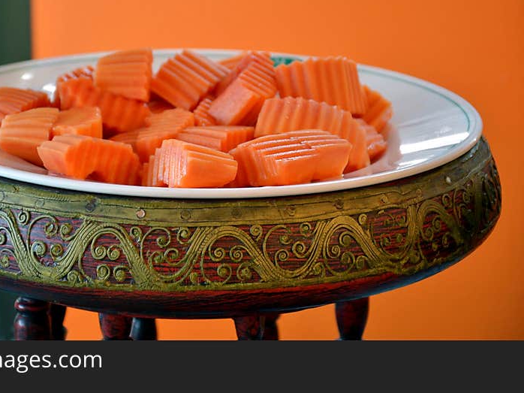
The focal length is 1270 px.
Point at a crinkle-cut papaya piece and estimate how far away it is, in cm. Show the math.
Location: (315, 141)
Endpoints: (248, 142), (348, 158)
Apparent size = √((348 - 248)² + (158 - 142)²) = 101 px
Real size ≈ 4.5 cm
Depth = focal length × real size / apparent size = 1270 × 4.5 / 101 = 56.6 cm
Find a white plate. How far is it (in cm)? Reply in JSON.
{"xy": [407, 135], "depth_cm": 63.1}
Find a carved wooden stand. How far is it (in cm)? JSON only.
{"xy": [188, 243], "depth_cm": 49.8}
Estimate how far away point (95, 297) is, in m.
0.505
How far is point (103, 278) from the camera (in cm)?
50.2
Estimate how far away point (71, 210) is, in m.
0.509
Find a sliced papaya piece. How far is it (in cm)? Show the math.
Location: (313, 120)
Endpoints: (262, 107), (365, 143)
Apparent size = √((365 - 262)² + (143 - 107)²) = 109 px
Real size ≈ 5.2 cm
Depth = focal length × real size / apparent size = 1270 × 5.2 / 109 = 60.6 cm
